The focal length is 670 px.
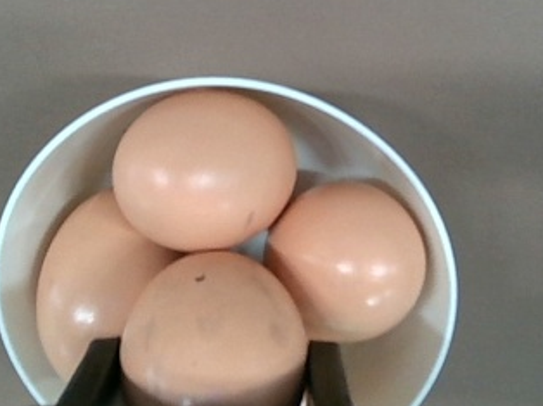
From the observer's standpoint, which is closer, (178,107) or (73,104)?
(178,107)

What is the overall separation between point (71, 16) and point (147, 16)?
23 mm

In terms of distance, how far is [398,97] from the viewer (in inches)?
7.85

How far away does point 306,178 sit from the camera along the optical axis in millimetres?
202

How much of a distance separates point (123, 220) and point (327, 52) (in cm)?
7.6

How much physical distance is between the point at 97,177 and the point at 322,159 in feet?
0.22

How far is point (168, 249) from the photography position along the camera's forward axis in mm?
184

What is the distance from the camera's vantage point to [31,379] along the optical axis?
0.612 ft

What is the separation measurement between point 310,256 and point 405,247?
0.082 ft

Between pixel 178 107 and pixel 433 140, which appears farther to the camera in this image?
pixel 433 140

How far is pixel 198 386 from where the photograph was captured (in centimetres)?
14.3

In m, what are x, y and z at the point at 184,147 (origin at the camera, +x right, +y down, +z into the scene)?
(-0.021, -0.014, 0.163)

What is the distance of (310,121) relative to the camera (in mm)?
191

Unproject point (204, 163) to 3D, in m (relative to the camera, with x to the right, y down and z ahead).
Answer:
(-0.016, -0.010, 0.162)

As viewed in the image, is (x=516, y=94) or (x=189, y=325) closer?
(x=189, y=325)

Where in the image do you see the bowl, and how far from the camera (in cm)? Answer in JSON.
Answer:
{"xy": [16, 220], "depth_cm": 18.2}

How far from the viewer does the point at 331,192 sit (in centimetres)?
18.0

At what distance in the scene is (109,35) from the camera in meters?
0.19
